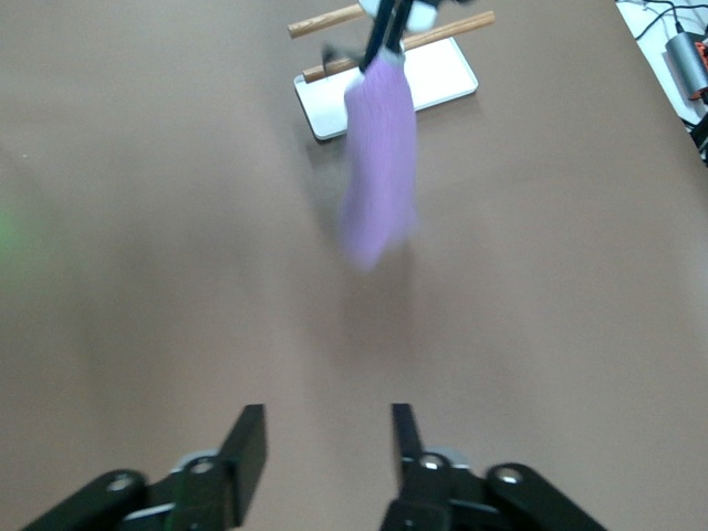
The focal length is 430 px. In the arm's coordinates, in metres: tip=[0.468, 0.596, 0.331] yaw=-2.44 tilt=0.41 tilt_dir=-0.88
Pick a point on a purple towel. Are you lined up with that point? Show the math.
Purple towel: at (379, 198)
Going straight down, the gripper lands at: (344, 405)
Offset right in the picture ≈ 0.036 m
Offset up in the picture ≈ 0.180 m
Picture right, in the arm's axes = (cos(yaw), sin(yaw)) = (cos(-2.44), sin(-2.44)) = (-0.764, -0.645)
Picture up, in the arm's axes = (-sin(yaw), cos(yaw)) = (0.645, -0.764)
Move = offset right × picture right + offset up × picture up = 0.036 × (-0.764, -0.645) + 0.180 × (0.645, -0.764) = (0.089, -0.161) m
New position = tip + move = (0.468, 0.596) + (0.089, -0.161) = (0.557, 0.435) m
Length of the move = √(0.089² + (-0.161)²) = 0.184 m
Lined up (within 0.02 m)? 0.184 ≥ 0.02, so no
